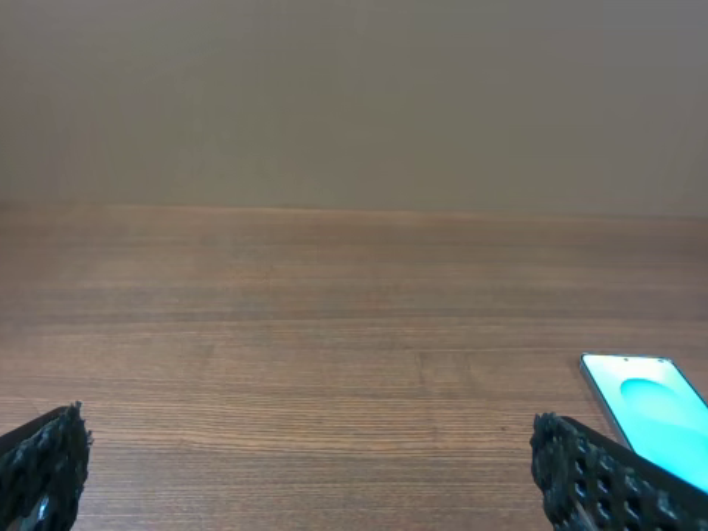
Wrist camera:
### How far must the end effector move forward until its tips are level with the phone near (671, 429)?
~0.165m

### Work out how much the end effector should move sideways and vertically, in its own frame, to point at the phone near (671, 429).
0.234m to the right, 0.164m down

